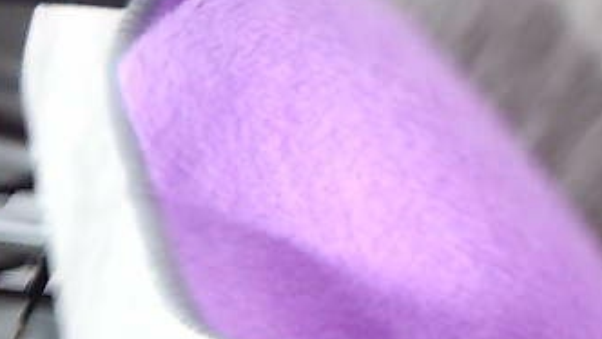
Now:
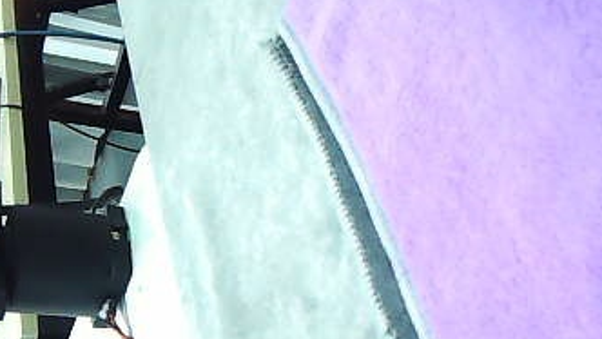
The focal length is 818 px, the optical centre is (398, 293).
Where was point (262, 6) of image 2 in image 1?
hidden
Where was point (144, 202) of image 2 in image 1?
out of view
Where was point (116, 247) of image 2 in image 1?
out of view
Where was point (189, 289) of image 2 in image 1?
out of view
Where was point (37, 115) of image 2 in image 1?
out of view
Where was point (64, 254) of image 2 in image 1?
out of view
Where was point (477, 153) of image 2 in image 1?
out of view
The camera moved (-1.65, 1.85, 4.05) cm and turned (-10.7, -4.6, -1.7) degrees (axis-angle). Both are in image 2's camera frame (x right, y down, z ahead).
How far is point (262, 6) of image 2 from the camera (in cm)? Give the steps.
Match in image 1: hidden, so can't triangulate
Depth by eye ≈ 32.2 cm
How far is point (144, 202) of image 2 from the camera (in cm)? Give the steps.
Match in image 1: out of view, so can't triangulate
Depth by eye ≈ 44.5 cm
